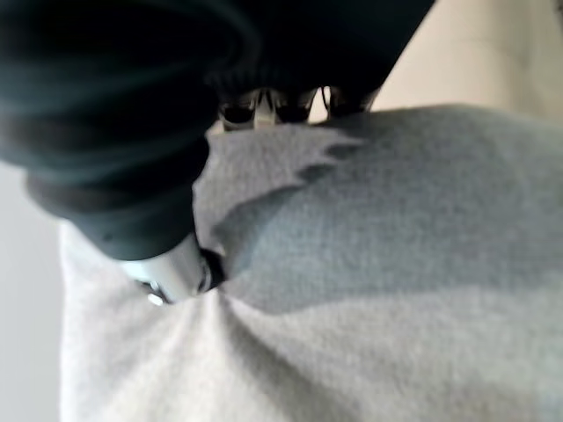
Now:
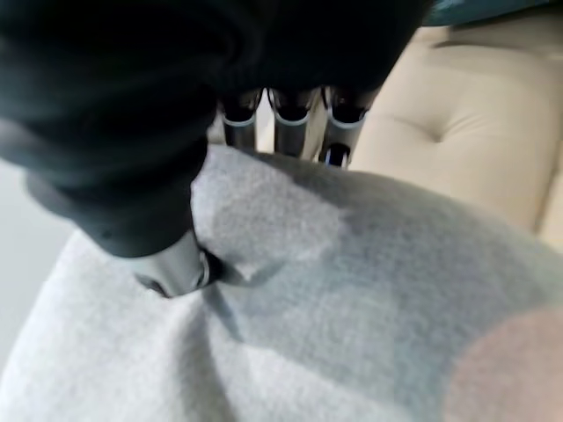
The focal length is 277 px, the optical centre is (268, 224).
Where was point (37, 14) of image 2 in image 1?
on the gripper
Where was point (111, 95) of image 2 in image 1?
on the gripper
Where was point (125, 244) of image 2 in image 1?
on the gripper
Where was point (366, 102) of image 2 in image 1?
on the gripper
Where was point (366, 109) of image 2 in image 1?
on the gripper
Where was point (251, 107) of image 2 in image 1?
on the gripper
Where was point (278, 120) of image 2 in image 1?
on the gripper
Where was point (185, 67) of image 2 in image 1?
on the gripper
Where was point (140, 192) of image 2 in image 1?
on the gripper
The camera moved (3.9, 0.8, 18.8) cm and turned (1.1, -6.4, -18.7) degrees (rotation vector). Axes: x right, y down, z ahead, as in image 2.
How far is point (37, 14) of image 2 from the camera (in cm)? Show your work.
In image 1: it moves with the camera, so can't triangulate
Estimated depth ≈ 3.4 cm
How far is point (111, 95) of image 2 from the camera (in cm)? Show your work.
In image 1: it moves with the camera, so can't triangulate
Estimated depth ≈ 4.3 cm
